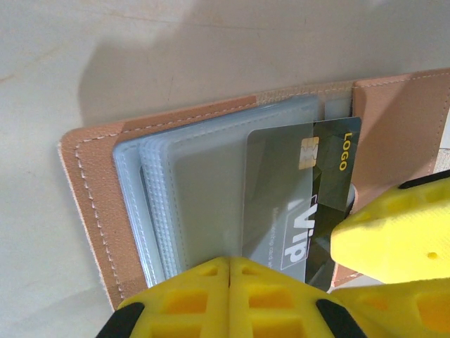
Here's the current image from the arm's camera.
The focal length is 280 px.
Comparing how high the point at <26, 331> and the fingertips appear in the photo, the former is lower.
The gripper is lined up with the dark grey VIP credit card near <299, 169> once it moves 2.4 centimetres to the right and 3.1 centimetres up.
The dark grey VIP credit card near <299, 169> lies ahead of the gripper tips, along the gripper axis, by 1.6 centimetres.
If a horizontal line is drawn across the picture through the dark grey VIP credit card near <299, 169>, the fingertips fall below it.
